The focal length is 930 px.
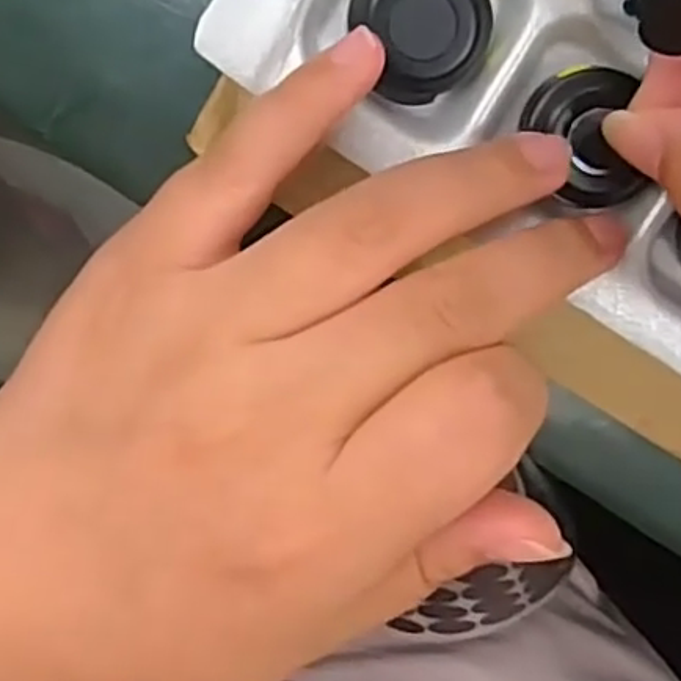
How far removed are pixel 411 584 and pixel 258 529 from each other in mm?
38

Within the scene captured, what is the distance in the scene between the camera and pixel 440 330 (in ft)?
0.537

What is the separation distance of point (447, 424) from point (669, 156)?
0.063 metres

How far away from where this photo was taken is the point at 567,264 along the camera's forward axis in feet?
0.588

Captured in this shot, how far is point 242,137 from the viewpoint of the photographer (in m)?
0.170

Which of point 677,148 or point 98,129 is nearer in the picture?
point 677,148

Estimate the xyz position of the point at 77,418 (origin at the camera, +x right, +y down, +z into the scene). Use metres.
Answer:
(-0.049, 0.014, 0.177)

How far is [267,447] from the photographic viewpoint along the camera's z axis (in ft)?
0.524

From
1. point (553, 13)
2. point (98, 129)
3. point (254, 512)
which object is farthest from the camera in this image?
point (98, 129)

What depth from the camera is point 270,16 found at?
7.16 inches

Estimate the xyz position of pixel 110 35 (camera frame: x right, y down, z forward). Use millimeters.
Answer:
(-51, -68, 200)

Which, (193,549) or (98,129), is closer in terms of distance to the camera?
(193,549)

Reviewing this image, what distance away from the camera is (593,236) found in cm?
18.7

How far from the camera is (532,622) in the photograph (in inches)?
13.12

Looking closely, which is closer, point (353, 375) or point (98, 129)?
point (353, 375)

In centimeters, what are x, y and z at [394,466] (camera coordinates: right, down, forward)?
(0.9, 2.0, 15.7)

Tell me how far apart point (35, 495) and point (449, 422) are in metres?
0.081

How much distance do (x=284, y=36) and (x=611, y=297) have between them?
9.0 cm

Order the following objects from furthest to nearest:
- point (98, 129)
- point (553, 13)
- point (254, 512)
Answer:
point (98, 129) > point (553, 13) > point (254, 512)

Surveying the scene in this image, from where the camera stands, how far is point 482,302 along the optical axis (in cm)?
16.5

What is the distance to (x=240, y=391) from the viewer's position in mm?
163

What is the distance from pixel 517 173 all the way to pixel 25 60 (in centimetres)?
11.1
